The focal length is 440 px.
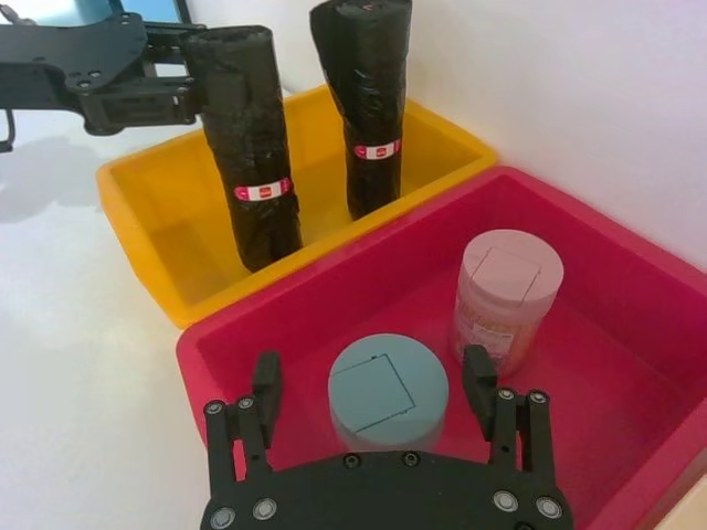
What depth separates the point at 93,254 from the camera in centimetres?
35.1

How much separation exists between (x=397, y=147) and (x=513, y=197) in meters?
0.087

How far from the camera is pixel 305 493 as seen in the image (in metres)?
0.103

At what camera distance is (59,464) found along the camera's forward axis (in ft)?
0.809

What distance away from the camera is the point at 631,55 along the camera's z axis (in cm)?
21.6

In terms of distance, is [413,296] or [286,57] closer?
[413,296]

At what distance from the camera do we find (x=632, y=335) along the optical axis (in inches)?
10.13

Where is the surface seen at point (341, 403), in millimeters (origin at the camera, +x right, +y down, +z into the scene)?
(-5, 54, 170)

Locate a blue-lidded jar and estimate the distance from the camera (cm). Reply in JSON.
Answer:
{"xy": [388, 392], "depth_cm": 17.2}

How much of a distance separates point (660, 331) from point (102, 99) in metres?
0.316

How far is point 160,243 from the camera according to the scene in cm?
35.0

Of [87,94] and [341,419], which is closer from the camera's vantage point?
[341,419]

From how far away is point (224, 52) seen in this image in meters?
0.207

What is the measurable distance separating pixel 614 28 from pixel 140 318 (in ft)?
1.101

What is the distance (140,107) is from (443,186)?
18.0cm

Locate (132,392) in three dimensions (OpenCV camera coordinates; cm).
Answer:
(-14.0, 8.0, 27.0)

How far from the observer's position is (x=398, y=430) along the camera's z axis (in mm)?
162

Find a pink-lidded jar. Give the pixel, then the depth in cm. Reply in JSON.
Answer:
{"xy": [506, 294], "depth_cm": 20.5}
